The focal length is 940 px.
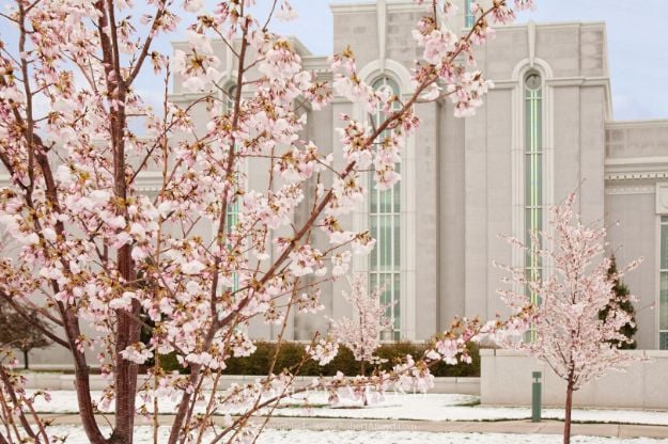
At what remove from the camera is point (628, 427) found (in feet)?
57.9

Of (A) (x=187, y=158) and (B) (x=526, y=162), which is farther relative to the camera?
(B) (x=526, y=162)

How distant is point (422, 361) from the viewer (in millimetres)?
5316

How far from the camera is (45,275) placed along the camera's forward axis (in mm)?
4695

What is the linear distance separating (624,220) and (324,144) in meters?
13.0

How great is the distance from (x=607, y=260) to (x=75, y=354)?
466 inches

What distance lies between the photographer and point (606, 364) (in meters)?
15.0

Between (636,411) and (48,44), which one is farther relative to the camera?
(636,411)

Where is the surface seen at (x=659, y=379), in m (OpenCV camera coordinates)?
(7.54, 3.65, 21.78)

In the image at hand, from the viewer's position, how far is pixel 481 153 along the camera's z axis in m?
37.9

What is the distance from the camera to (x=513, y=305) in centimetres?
1347

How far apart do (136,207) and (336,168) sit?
113 feet

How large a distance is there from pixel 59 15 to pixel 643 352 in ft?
59.3

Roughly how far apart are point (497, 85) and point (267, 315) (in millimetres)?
32636

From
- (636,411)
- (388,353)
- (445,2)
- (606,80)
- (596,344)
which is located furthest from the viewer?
(606,80)

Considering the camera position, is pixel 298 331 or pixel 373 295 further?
pixel 298 331

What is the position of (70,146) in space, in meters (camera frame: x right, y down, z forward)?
(-1.70, -0.49, 6.08)

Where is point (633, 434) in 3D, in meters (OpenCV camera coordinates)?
(5.21, 3.71, 16.41)

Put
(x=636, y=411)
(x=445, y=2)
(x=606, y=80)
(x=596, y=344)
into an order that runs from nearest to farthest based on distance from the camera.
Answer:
1. (x=445, y=2)
2. (x=596, y=344)
3. (x=636, y=411)
4. (x=606, y=80)

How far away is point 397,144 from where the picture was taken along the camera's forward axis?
16.4 ft

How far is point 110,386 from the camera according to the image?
5.90m

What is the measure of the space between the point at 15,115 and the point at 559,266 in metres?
11.4

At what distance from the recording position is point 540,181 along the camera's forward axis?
37500 millimetres
